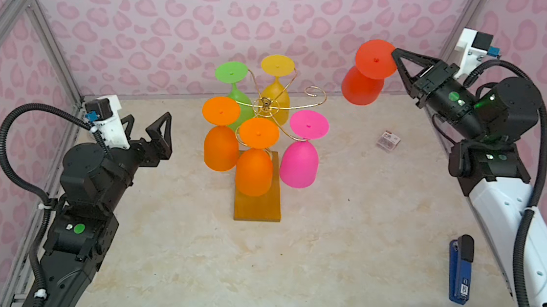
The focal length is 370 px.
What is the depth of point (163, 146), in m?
0.625
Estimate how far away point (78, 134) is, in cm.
114.8
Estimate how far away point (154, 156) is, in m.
0.636
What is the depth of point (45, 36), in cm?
104.9
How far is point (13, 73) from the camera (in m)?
0.944
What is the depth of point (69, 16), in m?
1.028
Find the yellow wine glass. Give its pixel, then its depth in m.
(273, 99), 0.787 m
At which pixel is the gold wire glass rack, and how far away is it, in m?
(246, 208), 0.947 m
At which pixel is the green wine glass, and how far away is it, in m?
(233, 72), 0.823 m
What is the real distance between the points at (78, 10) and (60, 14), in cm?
5.5
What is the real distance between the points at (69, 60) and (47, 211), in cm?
71.2
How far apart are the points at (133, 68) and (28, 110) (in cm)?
70.5
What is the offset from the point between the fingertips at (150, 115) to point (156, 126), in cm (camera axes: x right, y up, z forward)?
2.9, -2.1, -8.2
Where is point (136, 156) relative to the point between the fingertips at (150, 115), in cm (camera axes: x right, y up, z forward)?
-0.5, -7.1, -8.3
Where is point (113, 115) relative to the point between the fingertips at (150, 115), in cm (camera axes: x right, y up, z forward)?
-3.6, -0.3, -10.6
